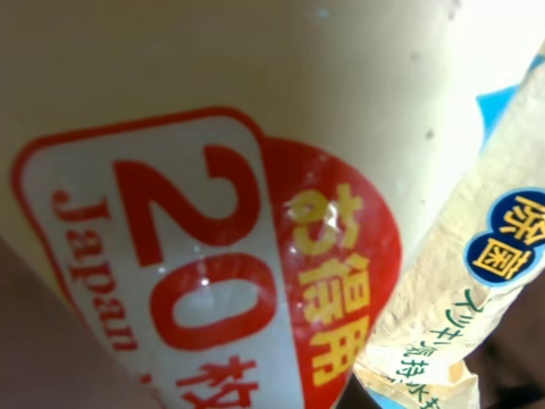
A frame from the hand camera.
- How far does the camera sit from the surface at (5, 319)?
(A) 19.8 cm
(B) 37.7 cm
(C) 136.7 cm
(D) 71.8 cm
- B
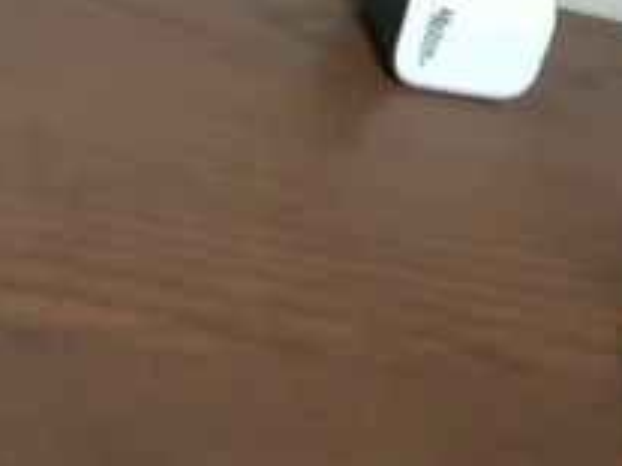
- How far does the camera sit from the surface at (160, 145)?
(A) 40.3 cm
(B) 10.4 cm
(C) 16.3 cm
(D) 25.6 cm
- A
